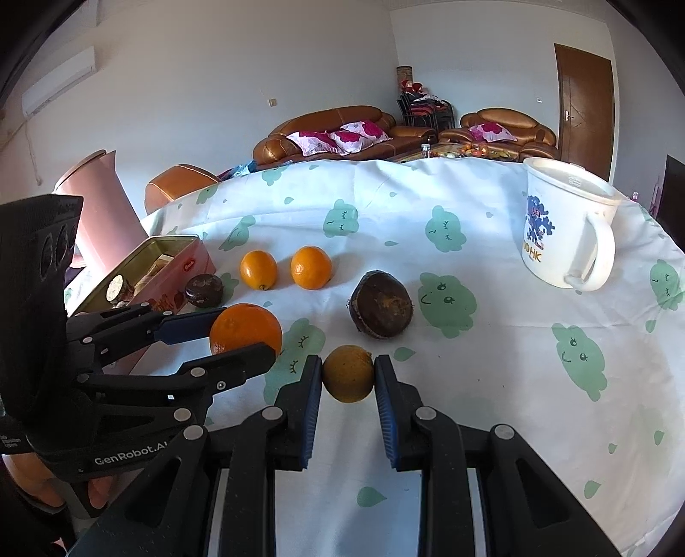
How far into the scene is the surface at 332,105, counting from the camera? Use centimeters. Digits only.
270.5
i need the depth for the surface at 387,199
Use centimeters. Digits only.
29.2
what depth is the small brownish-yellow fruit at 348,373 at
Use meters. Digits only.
0.110
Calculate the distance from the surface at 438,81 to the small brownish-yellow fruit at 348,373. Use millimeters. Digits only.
4552
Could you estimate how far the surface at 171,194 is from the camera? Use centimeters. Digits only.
106.4
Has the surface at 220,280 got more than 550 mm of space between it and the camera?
no
